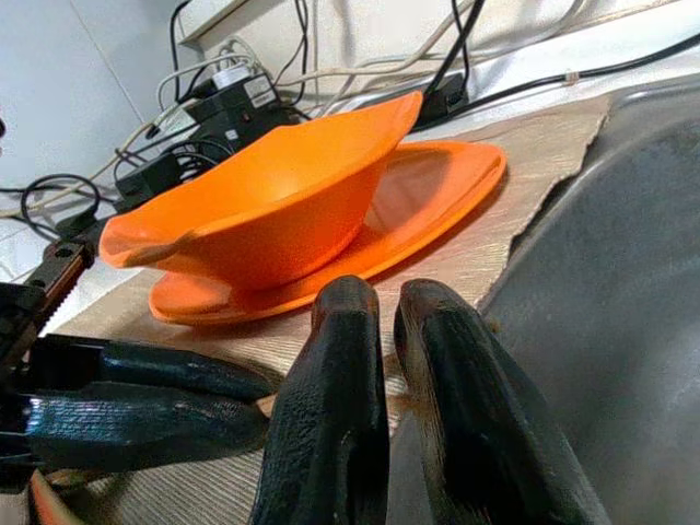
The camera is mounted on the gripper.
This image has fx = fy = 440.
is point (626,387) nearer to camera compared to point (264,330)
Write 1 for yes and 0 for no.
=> 0
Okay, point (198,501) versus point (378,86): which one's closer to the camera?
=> Between point (378,86) and point (198,501), the nearer to the camera turns out to be point (198,501).
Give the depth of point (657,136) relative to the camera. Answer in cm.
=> The distance between the lens and point (657,136) is 24.0 cm.
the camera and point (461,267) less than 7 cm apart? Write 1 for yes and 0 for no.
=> 0
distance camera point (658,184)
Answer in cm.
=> Point (658,184) appears at a camera distance of 24.1 cm.
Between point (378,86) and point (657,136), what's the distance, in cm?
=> Point (657,136) lies at a distance from point (378,86) of about 34.0 cm.
